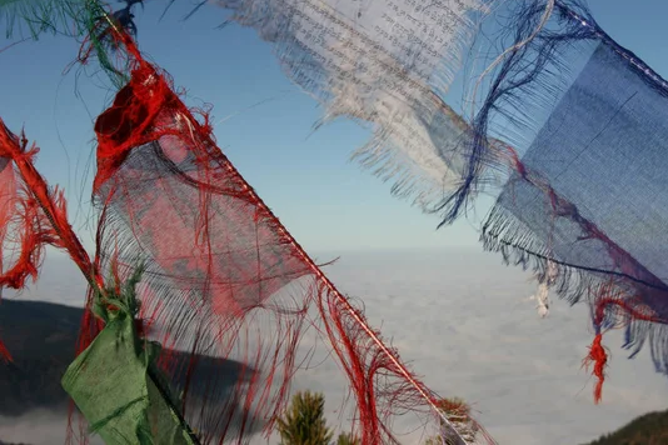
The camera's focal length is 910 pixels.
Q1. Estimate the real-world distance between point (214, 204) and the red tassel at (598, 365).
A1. 39.9 centimetres

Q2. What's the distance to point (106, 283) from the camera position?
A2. 83.6 centimetres

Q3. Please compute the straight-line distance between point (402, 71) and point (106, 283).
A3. 34.2 centimetres

